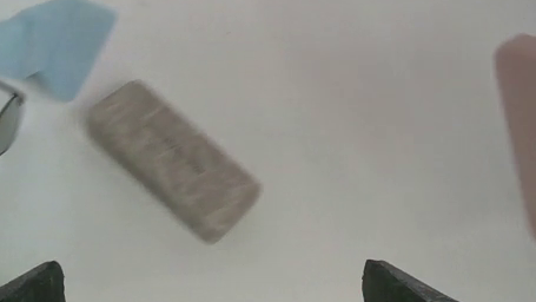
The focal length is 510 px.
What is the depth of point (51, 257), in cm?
40.9
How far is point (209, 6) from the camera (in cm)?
58.5
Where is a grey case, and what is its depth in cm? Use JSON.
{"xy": [173, 158], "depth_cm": 44.0}
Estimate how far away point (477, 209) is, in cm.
54.5
